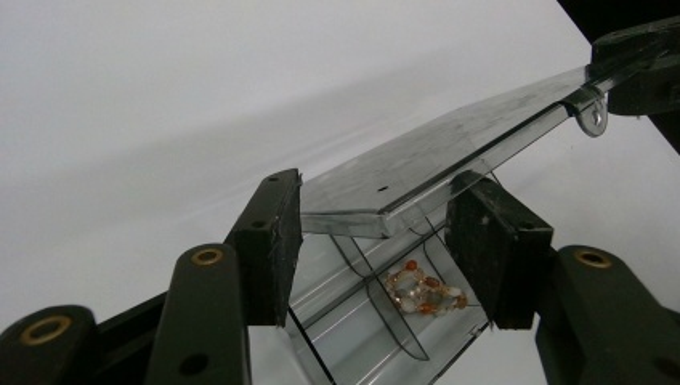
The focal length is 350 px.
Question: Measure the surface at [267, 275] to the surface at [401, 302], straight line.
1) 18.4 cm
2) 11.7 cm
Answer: 1) 18.4 cm

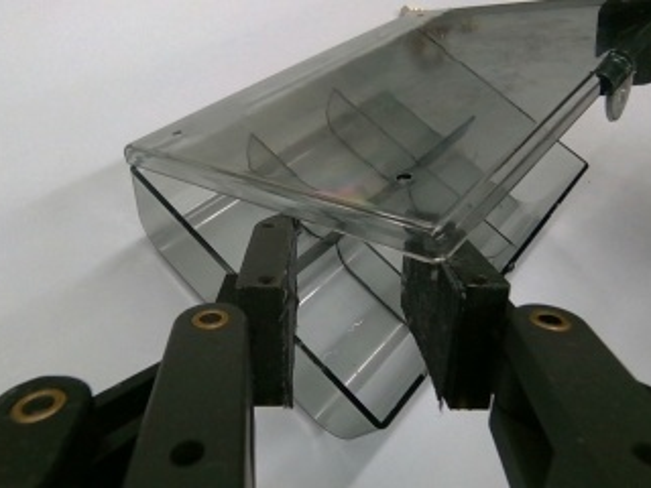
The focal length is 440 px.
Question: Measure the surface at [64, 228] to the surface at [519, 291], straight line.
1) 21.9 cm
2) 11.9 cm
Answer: 1) 21.9 cm

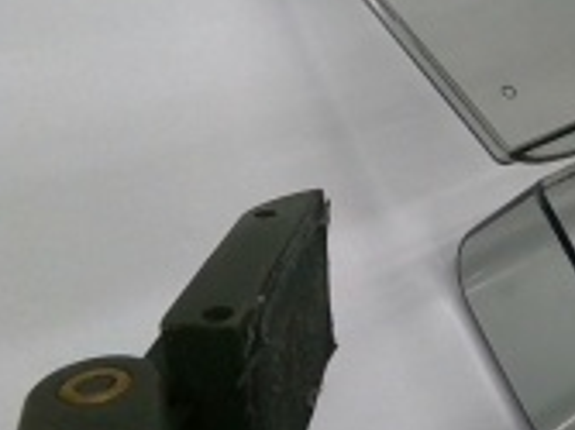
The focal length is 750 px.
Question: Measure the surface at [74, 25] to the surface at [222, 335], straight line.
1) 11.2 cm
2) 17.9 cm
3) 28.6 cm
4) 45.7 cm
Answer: 1) 11.2 cm

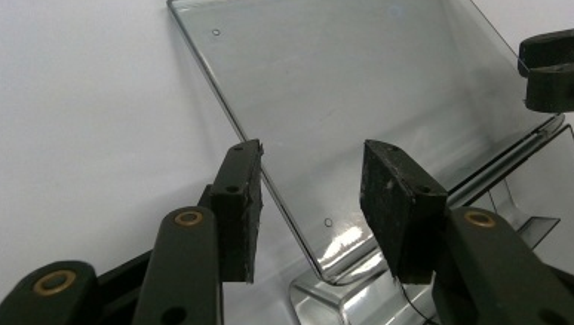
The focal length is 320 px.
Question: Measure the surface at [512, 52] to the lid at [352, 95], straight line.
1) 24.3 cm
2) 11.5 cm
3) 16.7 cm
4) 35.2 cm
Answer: 3) 16.7 cm

